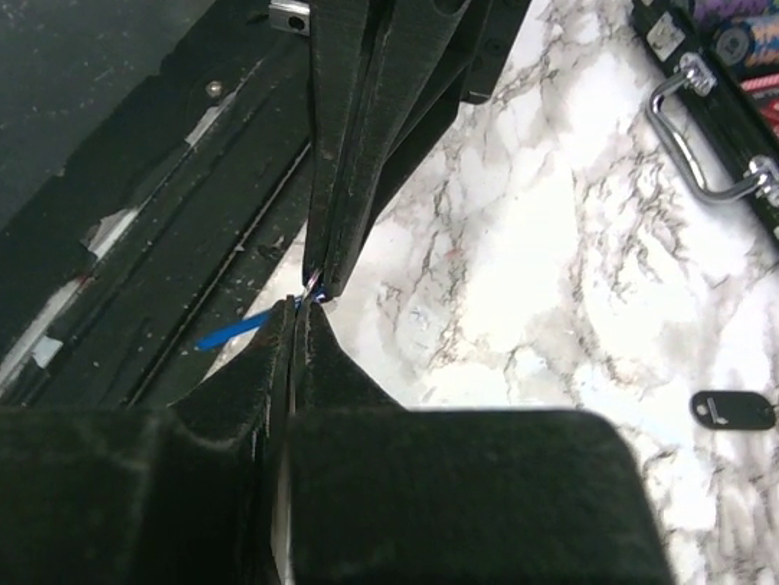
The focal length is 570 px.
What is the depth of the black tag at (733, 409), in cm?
32.2
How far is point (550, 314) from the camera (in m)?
0.34
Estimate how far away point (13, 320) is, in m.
0.31
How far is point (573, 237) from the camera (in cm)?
37.2
